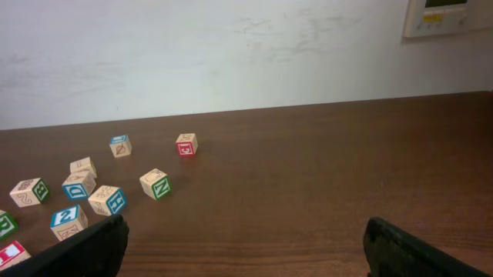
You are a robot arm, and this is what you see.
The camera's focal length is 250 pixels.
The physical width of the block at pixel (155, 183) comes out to 4 cm.
